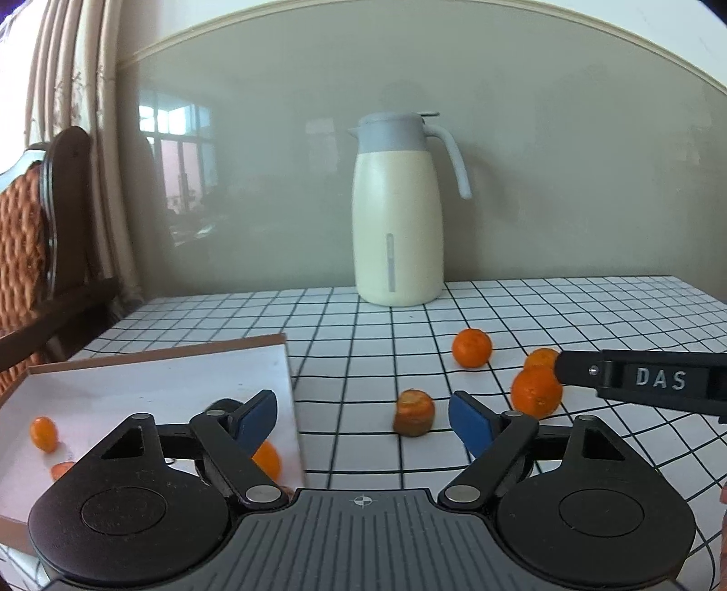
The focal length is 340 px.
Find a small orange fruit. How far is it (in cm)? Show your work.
Position in the image: (470, 345)
Edge pixels: (472, 328), (472, 368)
Apparent span = 368 - 328 = 40 px
Actual span ≈ 3.8 cm
Depth = focal length · actual span / apparent span = 340 · 3.8 / 40 = 32.3 cm
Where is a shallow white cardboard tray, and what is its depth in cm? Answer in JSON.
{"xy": [87, 397], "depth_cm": 26.6}
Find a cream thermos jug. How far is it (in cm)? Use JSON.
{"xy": [397, 208], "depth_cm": 42.6}
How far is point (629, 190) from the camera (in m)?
0.50
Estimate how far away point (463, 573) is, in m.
0.04
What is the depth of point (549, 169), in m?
0.51
